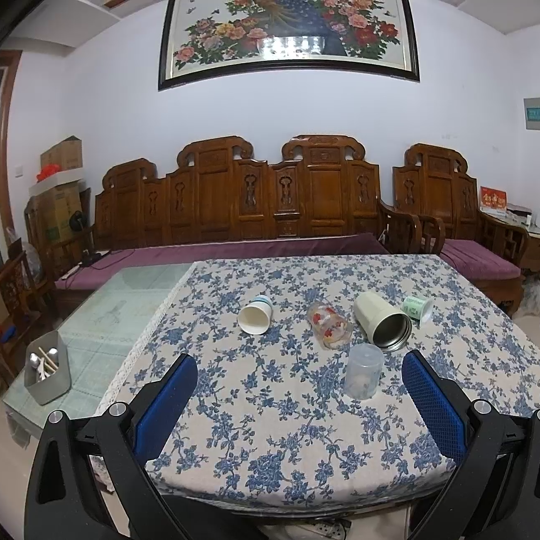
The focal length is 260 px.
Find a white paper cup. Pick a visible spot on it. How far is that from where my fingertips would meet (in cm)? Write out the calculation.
Where the fingertips would meet: pixel (299, 348), depth ≈ 13.1 cm
White paper cup: pixel (254, 315), depth ≈ 54.2 cm
Forward = object depth − fingertip depth = 54.2 − 13.1 = 41.1 cm
Right of the fingertips ≈ -9.9 cm
Down from the fingertips ≈ 3.6 cm
Total distance = √(forward² + right² + down²) = √(41.1² + (-9.9)² + 3.6²) = 42.4 cm
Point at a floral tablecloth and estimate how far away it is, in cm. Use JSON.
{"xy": [284, 416], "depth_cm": 36.3}
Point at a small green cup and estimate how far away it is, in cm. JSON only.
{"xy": [418, 308], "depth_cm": 55.2}
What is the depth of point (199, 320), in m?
0.595
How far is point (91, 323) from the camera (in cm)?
57.2
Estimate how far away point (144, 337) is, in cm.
52.4
